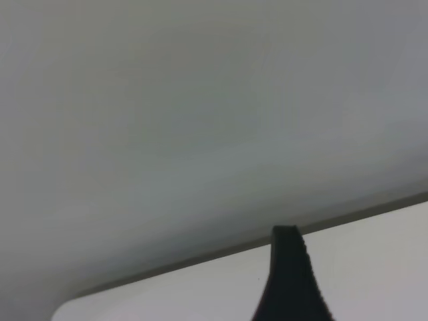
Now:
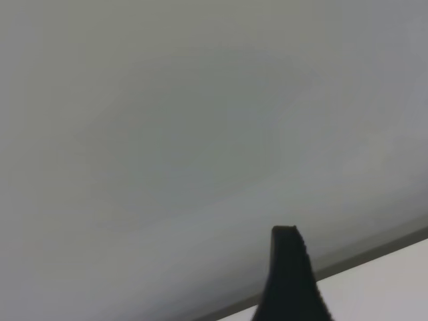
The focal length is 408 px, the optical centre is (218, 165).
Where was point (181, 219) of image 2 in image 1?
[190, 155]
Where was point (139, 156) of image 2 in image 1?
[156, 82]
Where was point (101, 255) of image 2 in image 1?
[106, 183]
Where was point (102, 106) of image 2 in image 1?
[125, 22]
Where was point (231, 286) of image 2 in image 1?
[228, 228]
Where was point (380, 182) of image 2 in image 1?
[392, 140]
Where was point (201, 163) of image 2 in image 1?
[219, 98]
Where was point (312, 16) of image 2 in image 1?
out of view
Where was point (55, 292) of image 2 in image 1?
[55, 214]
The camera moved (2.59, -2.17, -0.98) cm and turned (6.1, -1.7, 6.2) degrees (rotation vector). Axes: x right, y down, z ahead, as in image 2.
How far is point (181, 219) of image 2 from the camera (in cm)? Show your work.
Same point in image 1: (190, 155)
Lens distortion: small
Without the rotation = (190, 155) rotated by (-6.1, 1.7, -6.2) degrees = (203, 201)
Disparity in x = 203 - 181 = 22 px
Pixels from centre = 203 - 218 = -15 px
Depth = (focal length * move right - pixels from centre * move ahead) / disparity = (408 * 2.59 - (-15) * (-0.98)) / 22 = (1056.72 - 14.7) / 22 = 1042.02 / 22 = 47.4 cm
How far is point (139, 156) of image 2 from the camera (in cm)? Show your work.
Same point in image 1: (156, 82)
Lens distortion: small
Without the rotation = (156, 82) rotated by (-6.1, 1.7, -6.2) degrees = (163, 133)
Disparity in x = 163 - 139 = 24 px
Pixels from centre = 163 - 218 = -55 px
Depth = (focal length * move right - pixels from centre * move ahead) / disparity = (408 * 2.59 - (-55) * (-0.98)) / 24 = (1056.72 - 53.9) / 24 = 1002.82 / 24 = 41.8 cm
